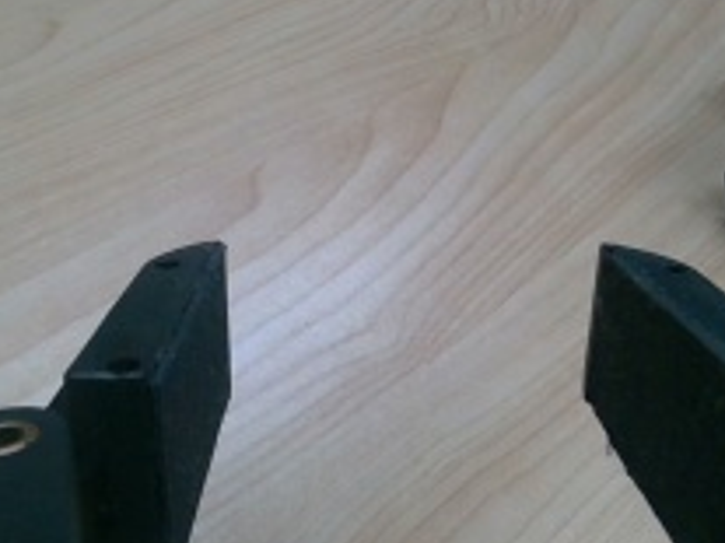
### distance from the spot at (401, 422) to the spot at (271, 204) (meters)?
roughly 0.079 meters

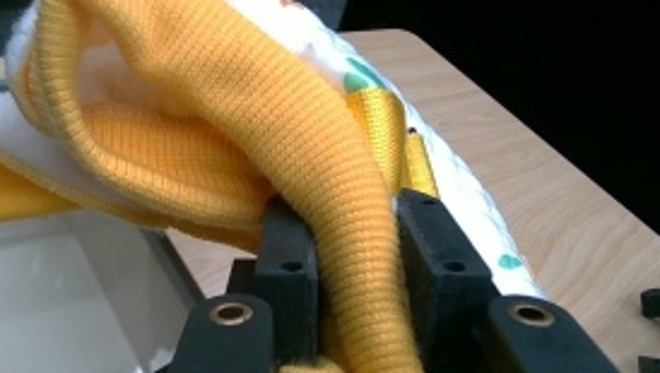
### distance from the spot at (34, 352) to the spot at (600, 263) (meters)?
roughly 0.431 meters

